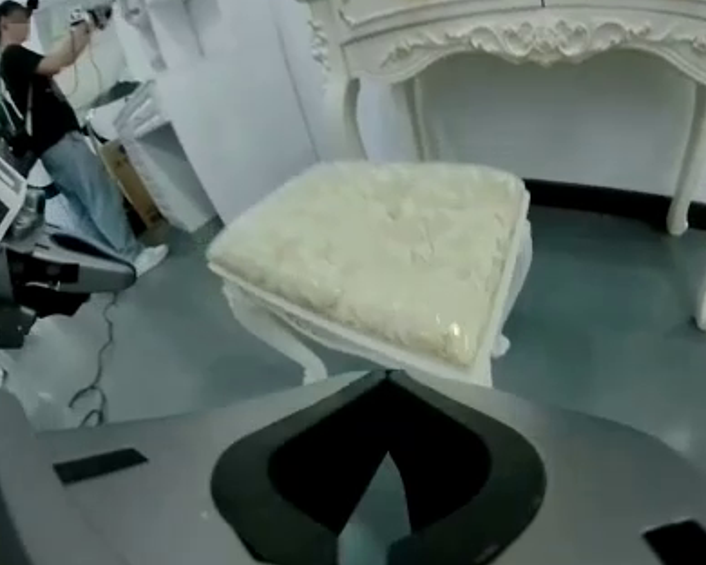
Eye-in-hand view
Could you tell me how far apart the stool at (375, 248) and the spot at pixel (484, 319) really are (centimeters)? Answer: It comes to 11.2 centimeters.
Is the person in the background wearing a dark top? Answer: Yes, the person is wearing a black short-sleeved top.
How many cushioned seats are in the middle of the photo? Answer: One cushioned seat
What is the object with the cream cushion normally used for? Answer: Sitting on
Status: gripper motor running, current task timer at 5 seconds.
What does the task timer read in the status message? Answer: The task timer reads 5 seconds.
What depth would a depth sensor at the camera report for the spot at pixel (484, 319) (centimeters)? Answer: It's about 17.6 centimeters away.
Judging from the image, how far is the spot at pixel (384, 259) from the spot at pixel (390, 183) (centimeters)? Answer: About 11.8 centimeters.
Let me know whether the stool at (375, 248) is farther from the camera than 50 centimeters. Answer: No
